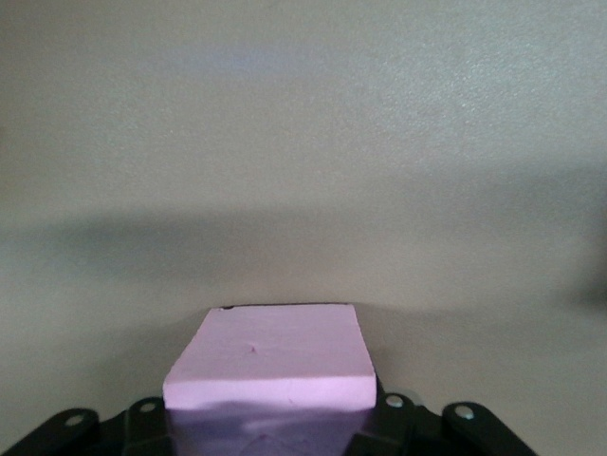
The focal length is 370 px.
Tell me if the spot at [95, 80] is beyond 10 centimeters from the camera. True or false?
True
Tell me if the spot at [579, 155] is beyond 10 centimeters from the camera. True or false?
True
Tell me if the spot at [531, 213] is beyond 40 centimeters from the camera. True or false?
False
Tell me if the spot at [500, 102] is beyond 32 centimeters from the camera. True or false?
False
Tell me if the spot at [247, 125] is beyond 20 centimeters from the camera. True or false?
False
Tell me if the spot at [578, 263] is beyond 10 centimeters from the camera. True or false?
True
